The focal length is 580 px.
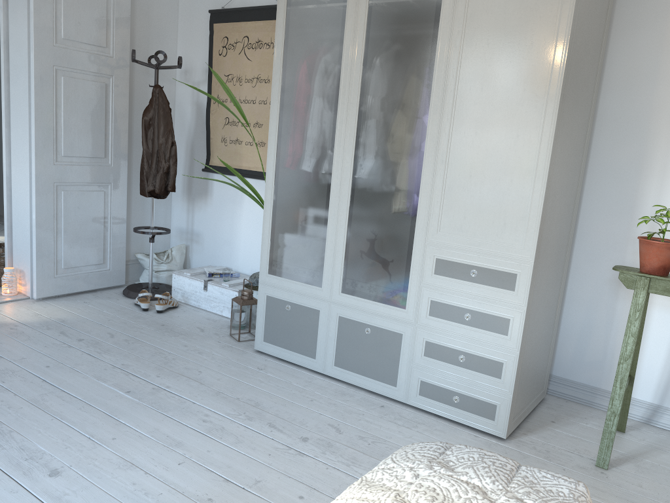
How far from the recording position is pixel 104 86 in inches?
152

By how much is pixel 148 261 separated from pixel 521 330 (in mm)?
2954

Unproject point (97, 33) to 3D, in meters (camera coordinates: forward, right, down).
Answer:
(3.76, -1.54, -1.48)

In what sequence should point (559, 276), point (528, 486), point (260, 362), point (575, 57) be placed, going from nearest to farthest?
point (528, 486) < point (575, 57) < point (559, 276) < point (260, 362)

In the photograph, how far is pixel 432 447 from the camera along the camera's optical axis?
117cm

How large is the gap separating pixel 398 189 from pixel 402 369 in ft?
8.58

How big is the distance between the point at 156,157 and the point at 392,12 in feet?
9.22

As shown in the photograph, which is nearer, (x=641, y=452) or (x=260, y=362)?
(x=641, y=452)

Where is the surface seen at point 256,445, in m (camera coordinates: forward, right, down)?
(2.24, -0.30, 0.71)

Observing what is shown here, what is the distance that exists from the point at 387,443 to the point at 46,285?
103 inches

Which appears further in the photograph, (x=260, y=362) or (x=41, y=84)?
(x=41, y=84)

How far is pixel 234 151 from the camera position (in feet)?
13.6

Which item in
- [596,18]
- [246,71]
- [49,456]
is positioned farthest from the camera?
[246,71]

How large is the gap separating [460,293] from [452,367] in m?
0.34

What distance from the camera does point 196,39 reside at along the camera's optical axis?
14.0 feet

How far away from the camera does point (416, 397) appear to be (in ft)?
8.76

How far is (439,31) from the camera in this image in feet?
7.94

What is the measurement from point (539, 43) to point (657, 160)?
919mm

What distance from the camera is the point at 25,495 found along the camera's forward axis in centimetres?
182

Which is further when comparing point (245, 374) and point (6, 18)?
point (6, 18)

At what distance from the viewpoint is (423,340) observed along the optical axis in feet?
8.60

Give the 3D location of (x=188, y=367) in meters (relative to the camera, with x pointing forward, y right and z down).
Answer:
(2.92, -0.74, 0.53)

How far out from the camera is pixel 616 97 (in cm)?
273
